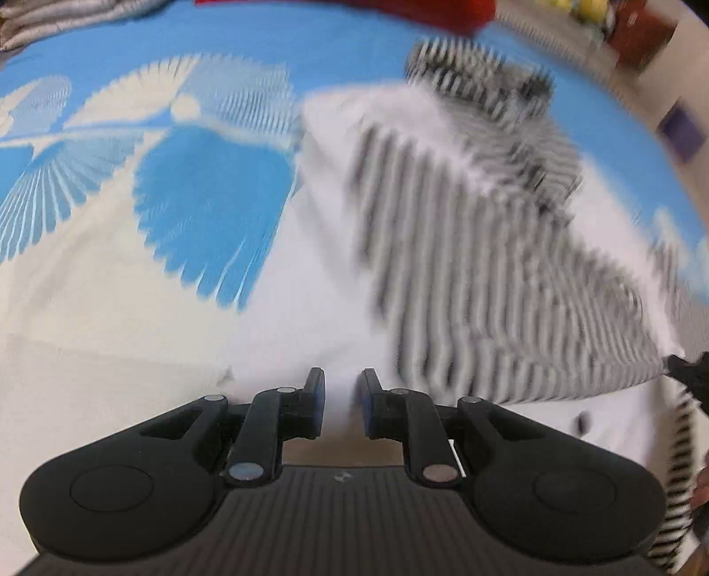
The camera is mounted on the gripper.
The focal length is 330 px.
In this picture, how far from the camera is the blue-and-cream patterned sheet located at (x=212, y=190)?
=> Roughly 0.224 m.
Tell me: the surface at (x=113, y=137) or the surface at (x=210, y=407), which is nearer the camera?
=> That would be the surface at (x=210, y=407).
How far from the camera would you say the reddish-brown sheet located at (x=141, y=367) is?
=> No reddish-brown sheet in view, so I can't say.
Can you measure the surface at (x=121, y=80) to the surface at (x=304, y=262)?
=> Just about 0.351 m.
